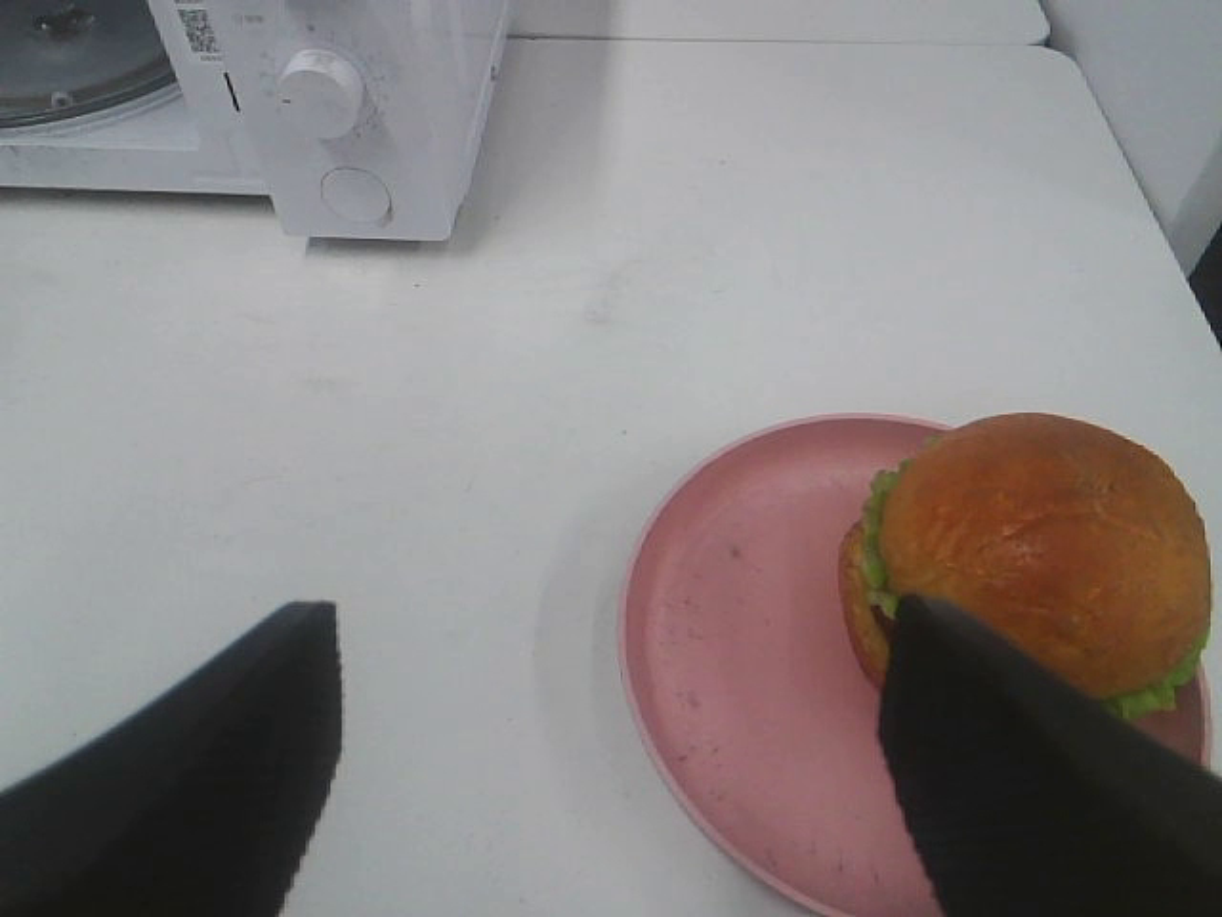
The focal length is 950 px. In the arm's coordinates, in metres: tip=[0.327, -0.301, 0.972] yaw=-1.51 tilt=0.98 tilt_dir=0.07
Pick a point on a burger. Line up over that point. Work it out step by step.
Burger: at (1041, 543)
Spot straight below the gripper: below the image
Error right in the image ≈ 0.127 m
Error up in the image ≈ 0.088 m
Image right, in the arm's axes = (cos(yaw), sin(yaw)) = (cos(-1.51), sin(-1.51)) = (0.061, -0.998)
Image up, in the arm's axes = (-sin(yaw), cos(yaw)) = (0.998, 0.061)
Move = error right × image right + error up × image up = 0.127 × (0.061, -0.998) + 0.088 × (0.998, 0.061) = (0.096, -0.121) m
Target = tip + move = (0.327, -0.301) + (0.096, -0.121) = (0.423, -0.422) m
Length of the move = √(0.096² + (-0.121)²) = 0.154 m
Lined up before the move (within 0.02 m)? 0.154 ≥ 0.02, so no
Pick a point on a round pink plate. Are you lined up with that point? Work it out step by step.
Round pink plate: at (736, 669)
Spot straight below the gripper: below the image
Error right in the image ≈ 0.051 m
Error up in the image ≈ 0.091 m
Image right, in the arm's axes = (cos(yaw), sin(yaw)) = (cos(-1.51), sin(-1.51)) = (0.061, -0.998)
Image up, in the arm's axes = (-sin(yaw), cos(yaw)) = (0.998, 0.061)
Move = error right × image right + error up × image up = 0.051 × (0.061, -0.998) + 0.091 × (0.998, 0.061) = (0.094, -0.045) m
Target = tip + move = (0.327, -0.301) + (0.094, -0.045) = (0.421, -0.346) m
Length of the move = √(0.094² + (-0.045)²) = 0.104 m
Lined up (within 0.02 m)? 0.104 ≥ 0.02, so no
